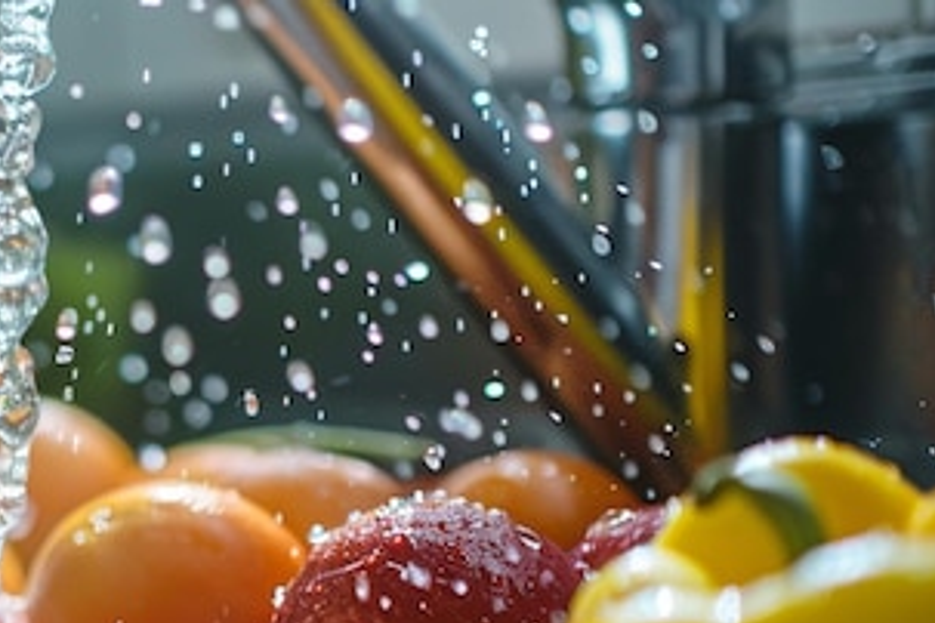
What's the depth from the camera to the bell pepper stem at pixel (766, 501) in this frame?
Maybe 0.767 m.
